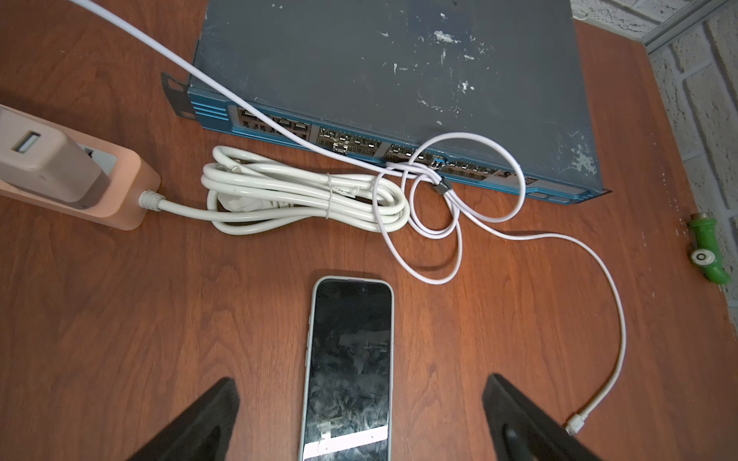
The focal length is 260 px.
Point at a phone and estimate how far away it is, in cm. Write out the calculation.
Location: (347, 404)
Edges: (305, 368), (392, 370)
Apparent size = √((392 - 305)² + (370 - 368)²) = 87 px
Actual size ≈ 7.4 cm
Distance = focal length × actual size / apparent size = 260 × 7.4 / 87 = 22.1 cm
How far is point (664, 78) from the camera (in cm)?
54.5
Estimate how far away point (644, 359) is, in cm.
33.6
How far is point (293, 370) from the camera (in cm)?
21.1
